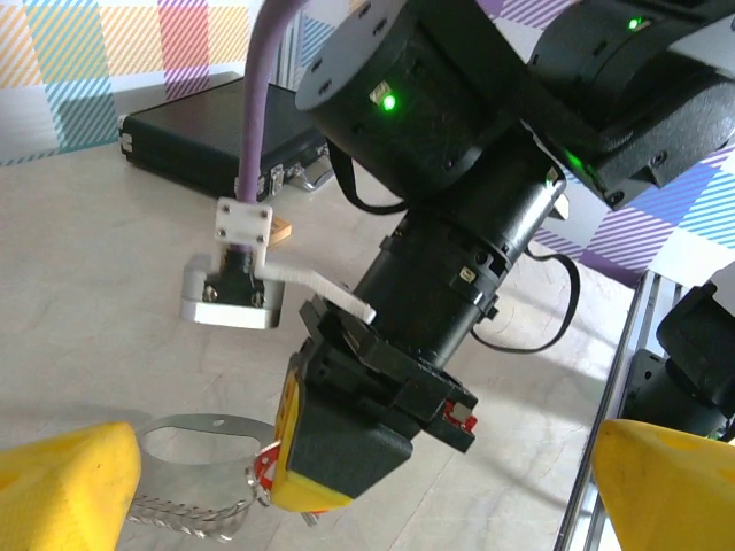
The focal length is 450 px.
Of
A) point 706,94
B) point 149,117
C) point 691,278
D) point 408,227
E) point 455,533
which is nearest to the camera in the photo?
point 706,94

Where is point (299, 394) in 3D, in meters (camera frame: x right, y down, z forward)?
(-0.027, 0.051, 0.196)

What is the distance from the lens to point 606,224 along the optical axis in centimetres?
67.8

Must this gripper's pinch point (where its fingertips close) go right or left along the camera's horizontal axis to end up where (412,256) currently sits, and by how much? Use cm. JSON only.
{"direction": "right", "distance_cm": 2.2}

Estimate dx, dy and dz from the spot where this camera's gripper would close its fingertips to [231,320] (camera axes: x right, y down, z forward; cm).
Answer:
(-5.2, -1.8, 8.4)

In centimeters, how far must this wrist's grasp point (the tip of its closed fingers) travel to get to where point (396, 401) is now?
8.0

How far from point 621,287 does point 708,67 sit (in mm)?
526

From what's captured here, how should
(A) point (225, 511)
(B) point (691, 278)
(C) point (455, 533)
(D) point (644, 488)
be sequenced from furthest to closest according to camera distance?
(B) point (691, 278), (C) point (455, 533), (A) point (225, 511), (D) point (644, 488)

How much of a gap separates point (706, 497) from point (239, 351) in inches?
14.73

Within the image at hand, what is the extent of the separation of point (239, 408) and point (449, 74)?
11.65 inches

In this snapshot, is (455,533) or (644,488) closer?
(644,488)

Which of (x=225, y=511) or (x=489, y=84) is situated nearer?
(x=489, y=84)

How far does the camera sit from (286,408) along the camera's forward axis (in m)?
0.217

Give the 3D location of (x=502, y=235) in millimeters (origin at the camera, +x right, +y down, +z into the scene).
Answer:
(61, -18, 193)

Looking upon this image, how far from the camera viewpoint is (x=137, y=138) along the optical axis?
1.880 ft

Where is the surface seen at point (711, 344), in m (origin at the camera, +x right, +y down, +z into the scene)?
(0.271, 0.053, 0.345)

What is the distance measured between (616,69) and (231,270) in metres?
0.161

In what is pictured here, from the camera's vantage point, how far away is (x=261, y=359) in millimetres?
400

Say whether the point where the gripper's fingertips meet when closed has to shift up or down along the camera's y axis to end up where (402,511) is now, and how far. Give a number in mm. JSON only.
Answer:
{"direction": "down", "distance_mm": 132}

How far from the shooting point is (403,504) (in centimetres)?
32.4

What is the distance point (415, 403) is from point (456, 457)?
0.725ft

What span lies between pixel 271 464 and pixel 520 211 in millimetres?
163

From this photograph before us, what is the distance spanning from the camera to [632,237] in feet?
2.186

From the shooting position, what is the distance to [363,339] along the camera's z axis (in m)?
0.171

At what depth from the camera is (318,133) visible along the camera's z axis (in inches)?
26.62

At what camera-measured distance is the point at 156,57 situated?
26.68 inches

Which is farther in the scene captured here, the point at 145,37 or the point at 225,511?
the point at 145,37
